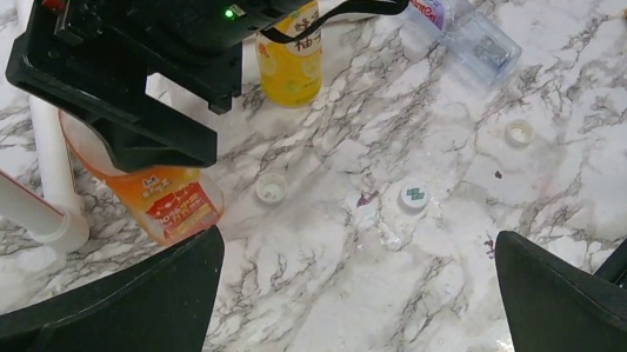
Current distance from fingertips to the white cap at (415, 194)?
32cm
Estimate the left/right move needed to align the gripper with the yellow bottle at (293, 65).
Left: 7cm
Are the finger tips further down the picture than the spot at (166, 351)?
No
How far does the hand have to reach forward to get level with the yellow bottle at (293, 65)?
28cm
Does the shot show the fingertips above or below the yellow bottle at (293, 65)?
Below
